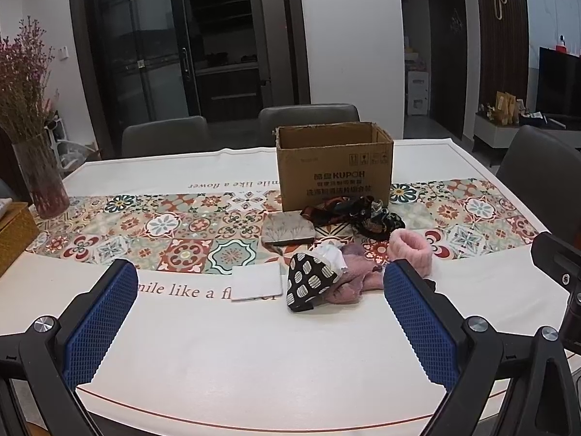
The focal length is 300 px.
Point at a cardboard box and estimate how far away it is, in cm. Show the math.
Location: (343, 158)
Edges: (278, 169), (392, 161)
Apparent span = √((392 - 278)² + (169 - 161)²) = 114 px
Physical span ≈ 22.6 cm
Depth = focal length × physical span / apparent span = 300 × 22.6 / 114 = 59.5 cm
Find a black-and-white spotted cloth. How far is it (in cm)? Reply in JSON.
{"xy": [311, 276], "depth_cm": 38.9}
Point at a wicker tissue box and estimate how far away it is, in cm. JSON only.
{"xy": [16, 228], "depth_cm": 56.1}
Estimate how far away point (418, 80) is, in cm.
332.3
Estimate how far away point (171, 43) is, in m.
1.75
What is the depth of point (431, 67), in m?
3.22
